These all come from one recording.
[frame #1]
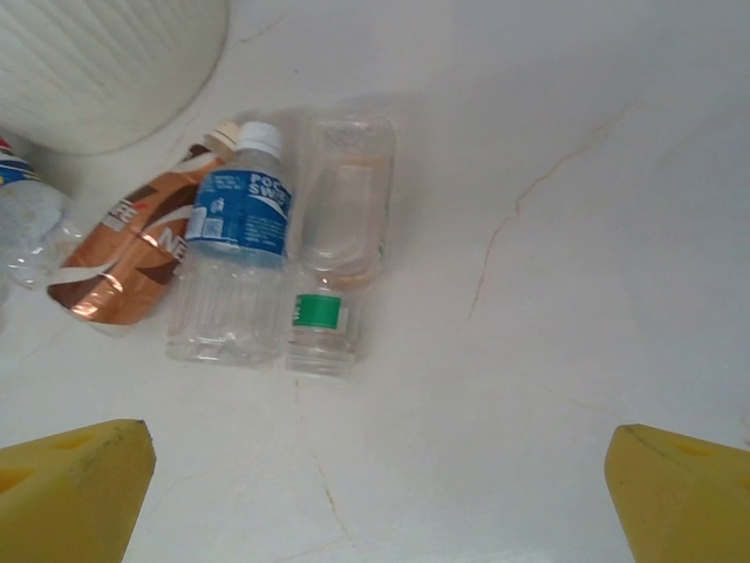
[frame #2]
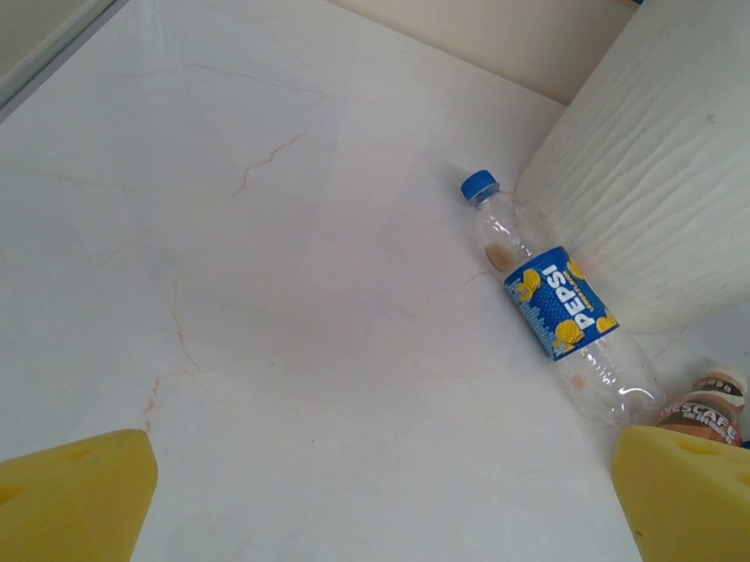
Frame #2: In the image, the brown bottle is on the right.
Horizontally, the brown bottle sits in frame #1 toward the left.
